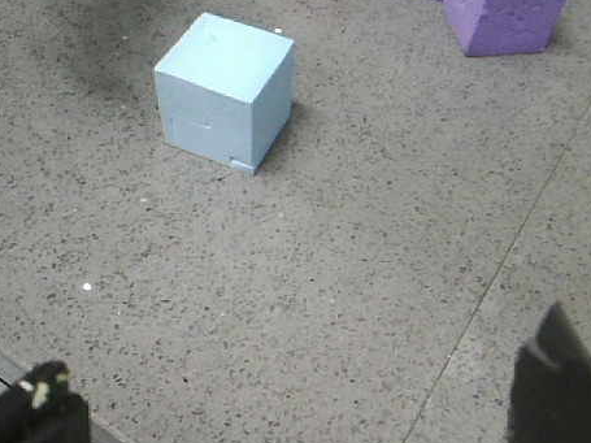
The camera is separated from the spot at (126,34) by 46.2 cm.
The estimated distance from the spot at (112,65) to the spot at (126,34) is 3.5 cm.
Of the spot at (20,402) and the spot at (477,20), the lower depth value goes to the spot at (20,402).
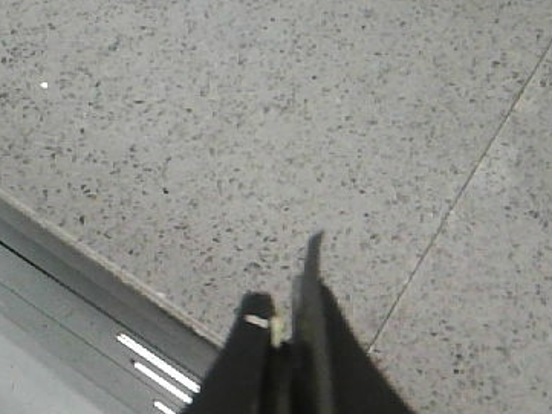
The camera is separated from the spot at (311,269) by 12.1 cm.
The estimated distance from the spot at (216,150) to the spot at (482,225) is 11.4 cm.
Of the spot at (123,286) and the spot at (513,32), the lower depth value goes to the spot at (123,286).
